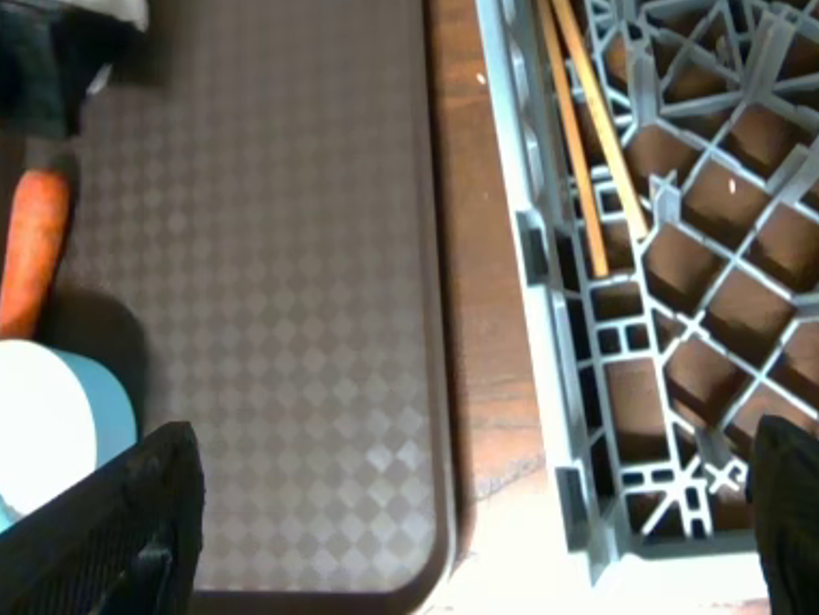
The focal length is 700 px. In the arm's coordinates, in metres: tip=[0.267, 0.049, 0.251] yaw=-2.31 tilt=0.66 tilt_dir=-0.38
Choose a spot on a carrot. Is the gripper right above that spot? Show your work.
Carrot: pixel (41, 205)
Where the gripper would land: (619, 389)
Offset right in the image ~ -0.339 m
Offset up in the image ~ 0.101 m
Image right, in the arm's axes = (cos(yaw), sin(yaw)) = (cos(-2.31), sin(-2.31)) = (-0.674, -0.739)
Image up, in the arm's axes = (-sin(yaw), cos(yaw)) = (0.739, -0.674)
Move = offset right * image right + offset up * image up = -0.339 * (-0.674, -0.739) + 0.101 * (0.739, -0.674) = (0.303, 0.182) m
New position = tip + move = (0.267, 0.049) + (0.303, 0.182) = (0.570, 0.231) m
Distance to move = sqrt(0.303**2 + 0.182**2) = 0.353 m
Lined up (within 0.02 m)? 0.353 >= 0.02, so no
